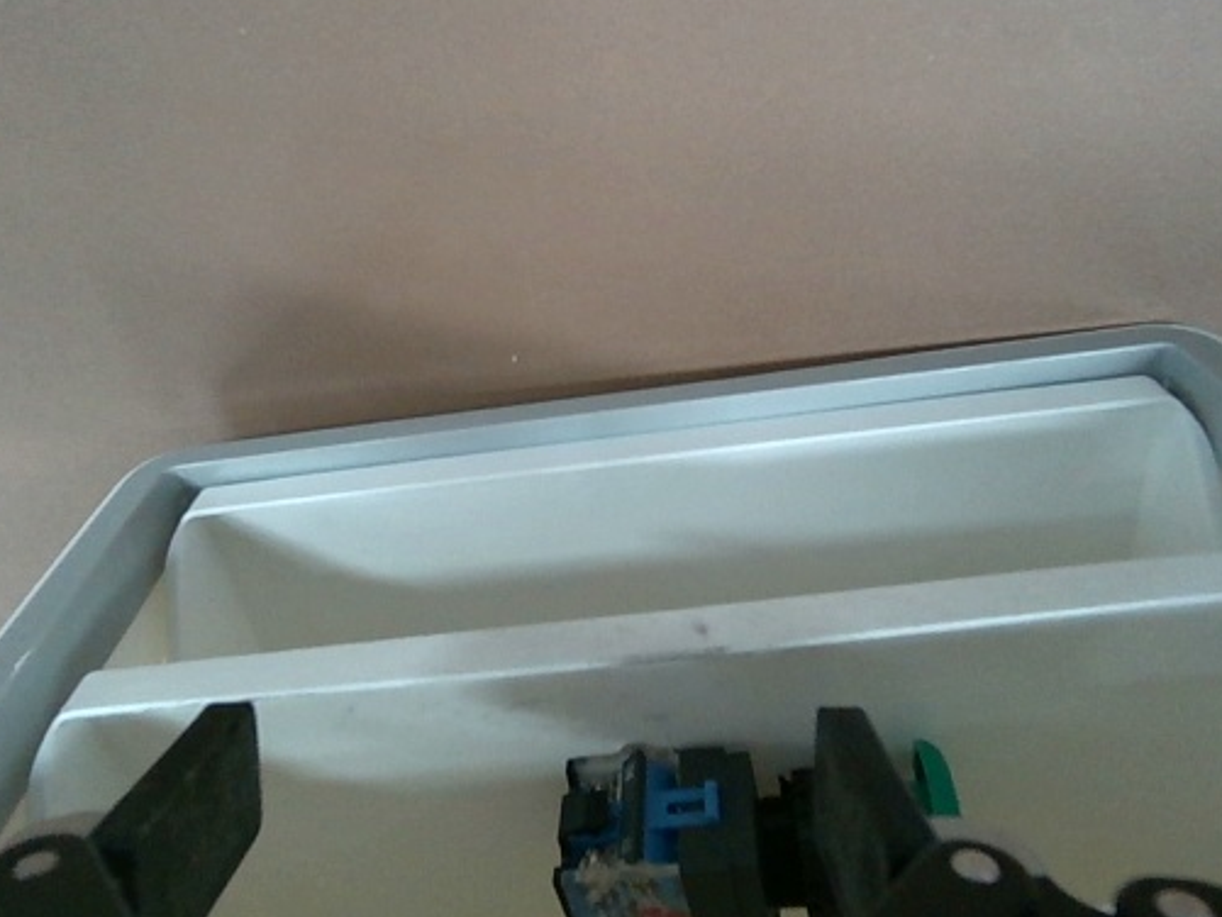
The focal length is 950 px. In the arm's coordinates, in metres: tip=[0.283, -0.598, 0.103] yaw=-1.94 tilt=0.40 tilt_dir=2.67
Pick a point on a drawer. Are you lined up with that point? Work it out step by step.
Drawer: pixel (691, 659)
Where the gripper would land: (547, 681)
Gap right in the picture ~ 0.027 m
Gap up in the picture ~ 0.005 m
Picture right, in the arm's axes = (cos(yaw), sin(yaw)) = (cos(-1.94), sin(-1.94)) = (-0.361, -0.933)
Picture up, in the arm's axes = (-sin(yaw), cos(yaw)) = (0.933, -0.361)
Move = gap right * picture right + gap up * picture up = 0.027 * (-0.361, -0.933) + 0.005 * (0.933, -0.361) = (-0.005, -0.027) m
New position = tip + move = (0.283, -0.598) + (-0.005, -0.027) = (0.278, -0.625) m
Length of the move = sqrt((-0.005)**2 + (-0.027)**2) = 0.027 m
Lined up (within 0.02 m)? 0.027 >= 0.02, so no
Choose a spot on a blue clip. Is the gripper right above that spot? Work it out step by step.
Blue clip: pixel (669, 847)
Where the gripper would land: (547, 681)
Gap right in the picture ~ 0.023 m
Gap up in the picture ~ -0.032 m
Picture right, in the arm's axes = (cos(yaw), sin(yaw)) = (cos(-1.94), sin(-1.94)) = (-0.361, -0.933)
Picture up, in the arm's axes = (-sin(yaw), cos(yaw)) = (0.933, -0.361)
Move = gap right * picture right + gap up * picture up = 0.023 * (-0.361, -0.933) + (-0.032) * (0.933, -0.361) = (-0.038, -0.010) m
New position = tip + move = (0.283, -0.598) + (-0.038, -0.010) = (0.245, -0.608) m
Length of the move = sqrt((-0.038)**2 + (-0.010)**2) = 0.039 m
Lined up (within 0.02 m)? 0.039 >= 0.02, so no
